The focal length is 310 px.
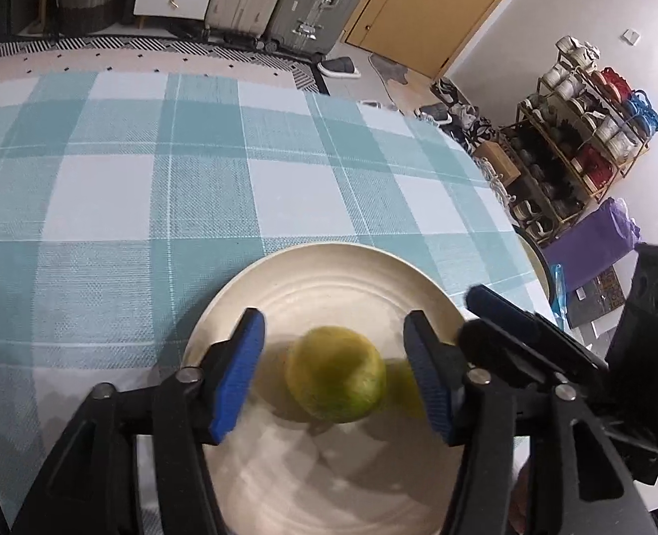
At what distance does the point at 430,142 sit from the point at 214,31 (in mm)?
1543

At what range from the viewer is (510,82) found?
6.191 feet

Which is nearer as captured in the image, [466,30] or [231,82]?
[231,82]

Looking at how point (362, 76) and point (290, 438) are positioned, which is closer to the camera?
point (290, 438)

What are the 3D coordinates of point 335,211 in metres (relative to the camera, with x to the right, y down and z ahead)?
(0.006, -0.052, 0.281)

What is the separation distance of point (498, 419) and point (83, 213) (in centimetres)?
25.9

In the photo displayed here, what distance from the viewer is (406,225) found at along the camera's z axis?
0.315 metres

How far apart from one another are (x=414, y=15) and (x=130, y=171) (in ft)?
8.513

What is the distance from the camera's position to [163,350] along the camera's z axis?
166mm

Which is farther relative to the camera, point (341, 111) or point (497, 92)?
point (497, 92)

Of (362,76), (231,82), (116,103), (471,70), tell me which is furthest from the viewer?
(471,70)

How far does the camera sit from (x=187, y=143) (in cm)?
24.2

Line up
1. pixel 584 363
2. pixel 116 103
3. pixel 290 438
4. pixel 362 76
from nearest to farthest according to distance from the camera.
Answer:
pixel 584 363 → pixel 290 438 → pixel 116 103 → pixel 362 76

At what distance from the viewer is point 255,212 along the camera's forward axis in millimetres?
242

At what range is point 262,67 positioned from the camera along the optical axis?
1.290 meters

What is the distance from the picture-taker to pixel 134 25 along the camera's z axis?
1.030 metres

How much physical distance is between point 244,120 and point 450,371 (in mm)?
299

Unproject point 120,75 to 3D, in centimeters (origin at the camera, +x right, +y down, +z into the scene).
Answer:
(-23.9, -20.7, 23.7)

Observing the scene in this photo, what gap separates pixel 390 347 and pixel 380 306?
34 millimetres

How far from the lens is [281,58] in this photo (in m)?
1.407

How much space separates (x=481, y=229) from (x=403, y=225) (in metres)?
0.150

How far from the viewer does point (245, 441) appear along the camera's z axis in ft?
0.521

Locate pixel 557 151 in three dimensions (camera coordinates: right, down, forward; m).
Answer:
(1.377, -0.653, 1.378)
